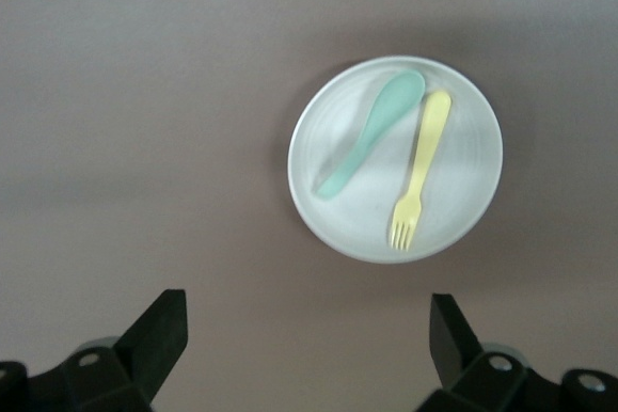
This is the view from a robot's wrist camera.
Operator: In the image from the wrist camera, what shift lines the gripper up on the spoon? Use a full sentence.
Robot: The gripper is lined up with the spoon once it moves 6.9 cm right and 10.2 cm up.
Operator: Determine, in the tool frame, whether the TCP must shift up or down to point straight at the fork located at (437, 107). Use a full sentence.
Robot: In the end effector's frame, pointing straight at the fork located at (437, 107) requires the gripper to move up.
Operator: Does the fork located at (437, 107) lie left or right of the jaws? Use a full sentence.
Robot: The lateral correction needed for the fork is to the right.
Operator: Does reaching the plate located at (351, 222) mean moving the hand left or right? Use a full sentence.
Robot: To bring the tool in line with the plate, nudge it right.
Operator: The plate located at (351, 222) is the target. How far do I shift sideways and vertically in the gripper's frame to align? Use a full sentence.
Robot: To line the gripper up with the plate located at (351, 222) in its own frame, it should move 2.6 cm right and 2.2 cm down.
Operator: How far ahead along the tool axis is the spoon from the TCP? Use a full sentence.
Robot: Ignoring sideways offset, the spoon is ahead of the fingertips along the gripper's axis by 21.1 cm.
